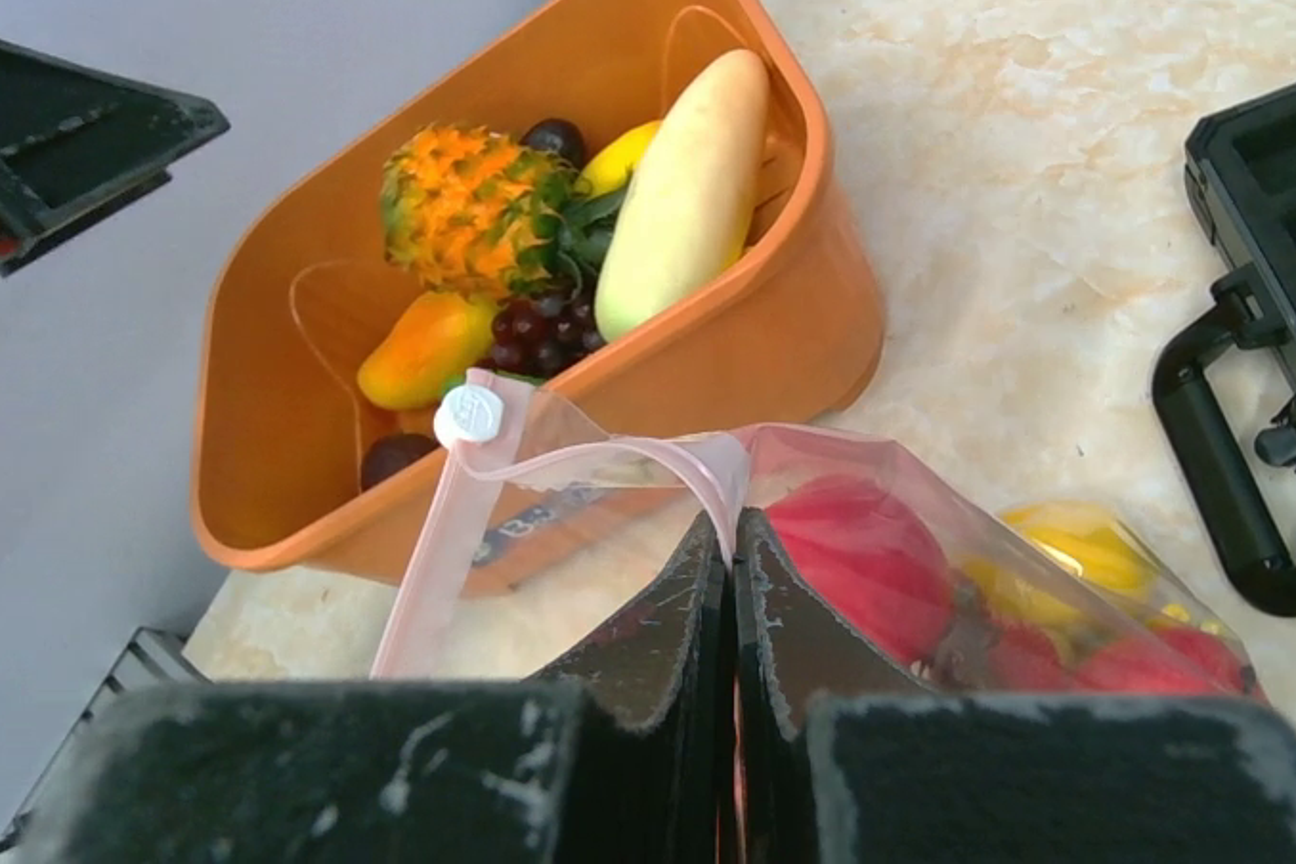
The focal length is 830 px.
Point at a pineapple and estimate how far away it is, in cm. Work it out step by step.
Position in the image: (476, 190)
Opposite edges: (382, 204), (565, 223)
Size in the image = sqrt((565 - 382)^2 + (223 - 204)^2) = 184 px
Real size: about 9.8 cm
Depth = focal length * real size / size in the image = 830 * 9.8 / 184 = 44.2 cm
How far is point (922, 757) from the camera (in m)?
0.03
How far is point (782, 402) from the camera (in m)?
0.44
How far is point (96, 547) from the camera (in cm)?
64.2
